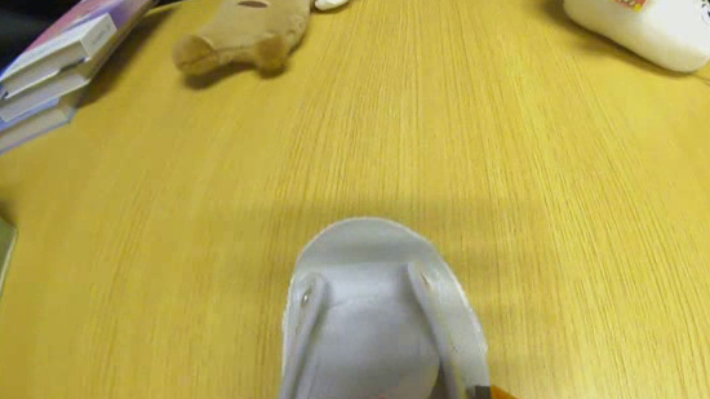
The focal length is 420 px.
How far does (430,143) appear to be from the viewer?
286mm

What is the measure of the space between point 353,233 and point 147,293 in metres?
0.156

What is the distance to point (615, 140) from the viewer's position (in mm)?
262

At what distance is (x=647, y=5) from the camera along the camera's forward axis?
0.837ft

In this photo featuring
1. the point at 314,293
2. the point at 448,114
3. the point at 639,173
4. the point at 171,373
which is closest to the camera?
the point at 314,293

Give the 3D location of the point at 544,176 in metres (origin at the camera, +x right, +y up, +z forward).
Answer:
(0.119, 0.018, 0.251)

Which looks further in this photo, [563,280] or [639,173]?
[639,173]

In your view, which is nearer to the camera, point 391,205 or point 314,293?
point 314,293

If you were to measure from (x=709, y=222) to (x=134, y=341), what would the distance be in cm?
37.9

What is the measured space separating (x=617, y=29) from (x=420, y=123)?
8.61 inches

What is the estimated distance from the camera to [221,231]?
0.266 metres

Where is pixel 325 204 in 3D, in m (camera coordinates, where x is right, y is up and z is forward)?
(-0.018, -0.003, 0.265)

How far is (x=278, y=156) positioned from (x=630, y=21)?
0.319m

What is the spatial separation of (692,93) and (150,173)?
1.573 ft

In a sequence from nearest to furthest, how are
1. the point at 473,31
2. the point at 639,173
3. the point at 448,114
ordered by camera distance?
the point at 639,173 < the point at 448,114 < the point at 473,31

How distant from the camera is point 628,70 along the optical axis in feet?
1.043

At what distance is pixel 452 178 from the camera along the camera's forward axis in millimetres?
262

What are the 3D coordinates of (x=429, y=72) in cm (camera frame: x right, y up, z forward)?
(5.8, 12.4, 34.3)

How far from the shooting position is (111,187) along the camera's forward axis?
32.0cm

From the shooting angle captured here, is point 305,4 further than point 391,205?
Yes

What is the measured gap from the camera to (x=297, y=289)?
0.185 m

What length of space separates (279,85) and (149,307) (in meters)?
0.232

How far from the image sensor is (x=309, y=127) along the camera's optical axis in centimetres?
31.7
